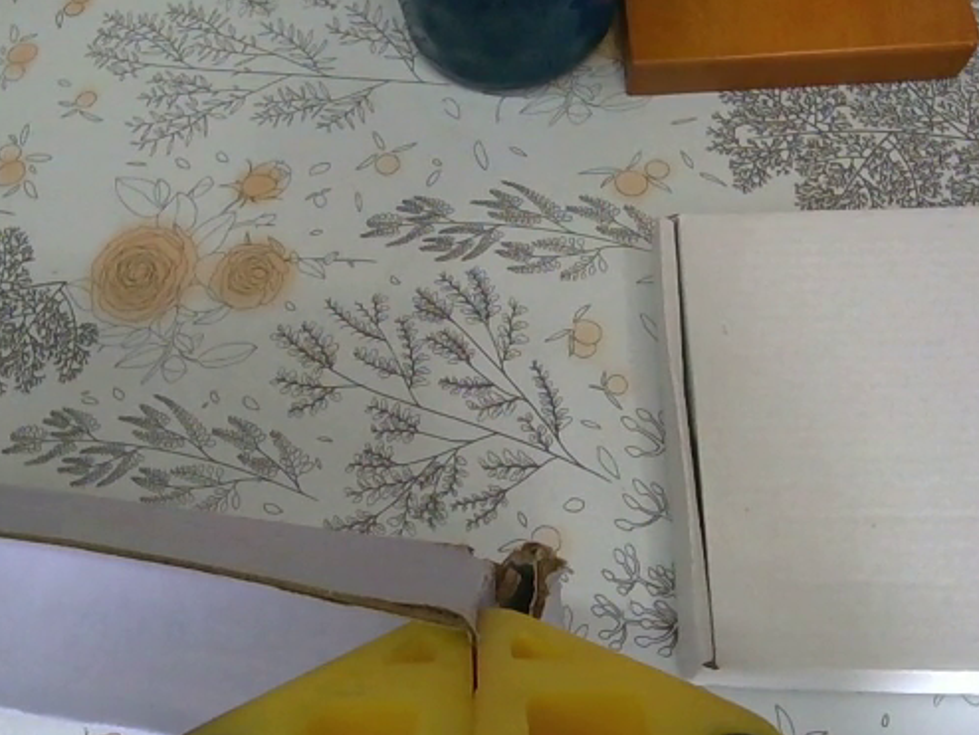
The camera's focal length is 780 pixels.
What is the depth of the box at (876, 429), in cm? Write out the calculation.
Real size: about 13.3 cm
Endpoints: (876, 210), (876, 688)
Apparent size = 688 - 210 = 478 px
Distance from the camera = focal length * real size / apparent size = 780 * 13.3 / 478 = 21.7 cm
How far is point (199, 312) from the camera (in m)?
0.27
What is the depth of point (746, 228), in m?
0.23
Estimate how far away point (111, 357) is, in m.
0.27
